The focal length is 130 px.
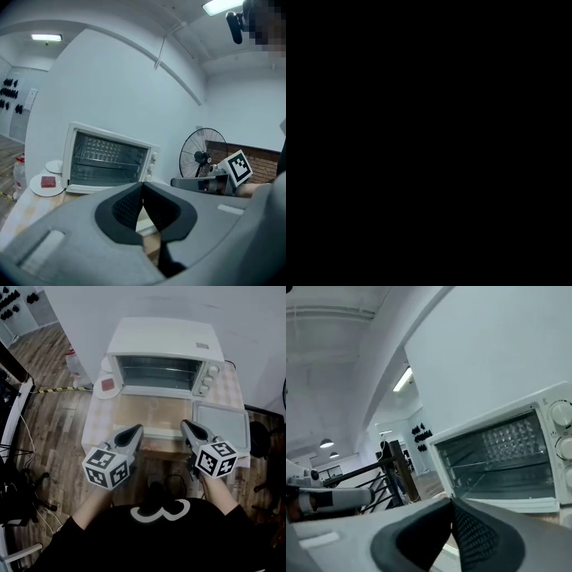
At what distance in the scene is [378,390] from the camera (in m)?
2.140

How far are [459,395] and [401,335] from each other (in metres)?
1.062

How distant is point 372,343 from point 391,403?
2942 millimetres

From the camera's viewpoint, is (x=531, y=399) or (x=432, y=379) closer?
(x=531, y=399)

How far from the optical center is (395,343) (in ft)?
4.533

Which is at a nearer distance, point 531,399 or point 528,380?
point 531,399

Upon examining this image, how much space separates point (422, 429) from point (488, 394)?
4.024m

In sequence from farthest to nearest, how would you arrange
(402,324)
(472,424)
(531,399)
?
(402,324), (472,424), (531,399)

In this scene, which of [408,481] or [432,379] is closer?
[432,379]

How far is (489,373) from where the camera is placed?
68.7 centimetres

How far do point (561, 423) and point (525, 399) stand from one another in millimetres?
81

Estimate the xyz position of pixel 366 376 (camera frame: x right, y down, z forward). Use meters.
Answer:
(-1.258, -1.034, 2.383)

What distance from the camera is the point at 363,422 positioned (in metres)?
3.311

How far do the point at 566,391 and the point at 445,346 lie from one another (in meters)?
0.978

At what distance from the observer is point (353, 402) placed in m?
3.687

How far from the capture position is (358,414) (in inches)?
136.09

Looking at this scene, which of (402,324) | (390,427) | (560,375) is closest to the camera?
(560,375)

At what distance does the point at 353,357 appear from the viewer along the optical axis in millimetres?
2910

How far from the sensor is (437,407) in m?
1.100

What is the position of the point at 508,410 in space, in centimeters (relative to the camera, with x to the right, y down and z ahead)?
(16.1, -4.1, 22.4)

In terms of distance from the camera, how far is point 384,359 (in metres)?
1.674

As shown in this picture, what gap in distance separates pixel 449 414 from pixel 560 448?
86.7 centimetres

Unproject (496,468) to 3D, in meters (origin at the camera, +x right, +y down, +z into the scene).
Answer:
(0.296, 0.178, 0.491)
